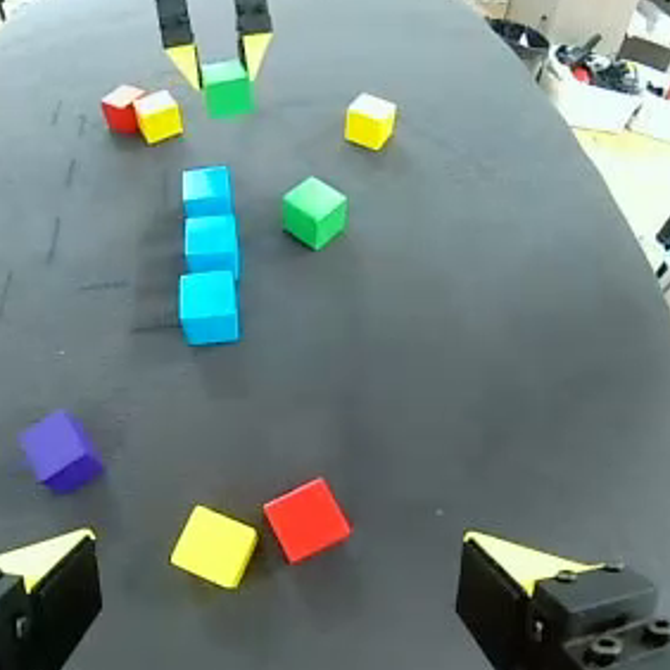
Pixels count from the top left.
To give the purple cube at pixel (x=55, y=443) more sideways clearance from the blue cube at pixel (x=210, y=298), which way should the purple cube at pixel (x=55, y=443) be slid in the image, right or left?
left
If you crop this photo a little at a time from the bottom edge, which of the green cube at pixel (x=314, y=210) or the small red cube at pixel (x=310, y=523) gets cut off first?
the small red cube
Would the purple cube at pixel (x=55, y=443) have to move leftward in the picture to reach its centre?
no
